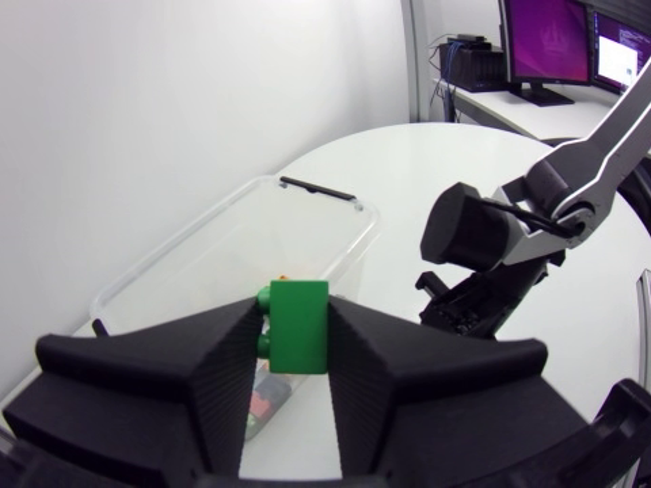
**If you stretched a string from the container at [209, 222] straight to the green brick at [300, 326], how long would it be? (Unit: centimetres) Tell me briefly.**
My estimate is 29.0 cm.

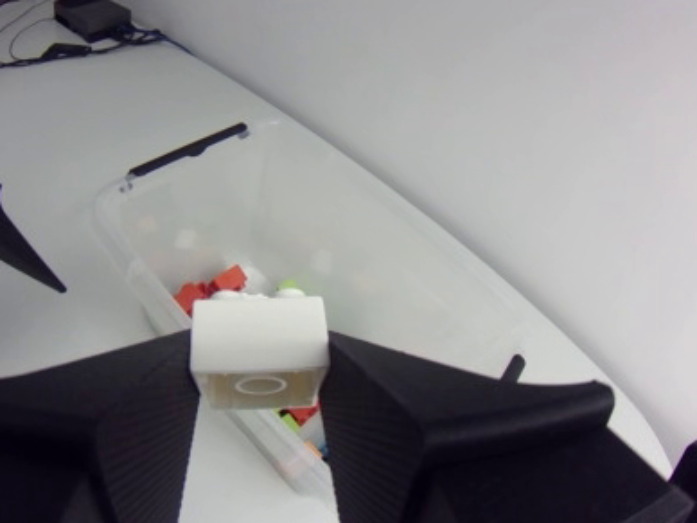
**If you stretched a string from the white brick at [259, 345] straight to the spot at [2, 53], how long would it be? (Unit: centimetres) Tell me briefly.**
My estimate is 101.3 cm.

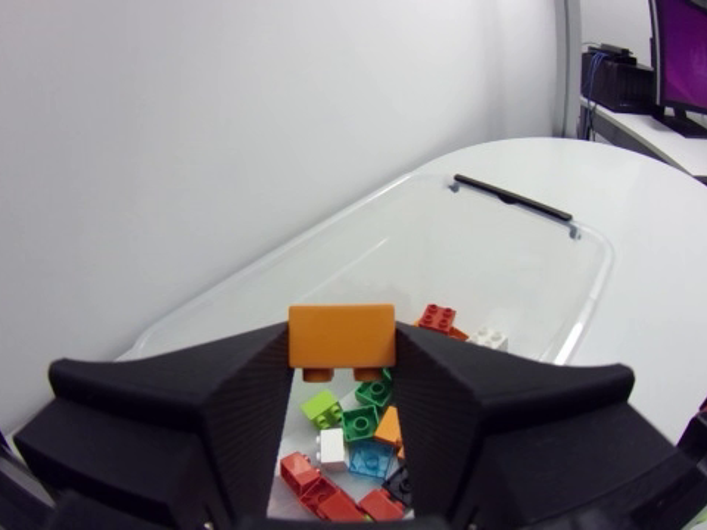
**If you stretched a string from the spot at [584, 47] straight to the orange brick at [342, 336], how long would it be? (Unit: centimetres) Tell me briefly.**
My estimate is 168.5 cm.

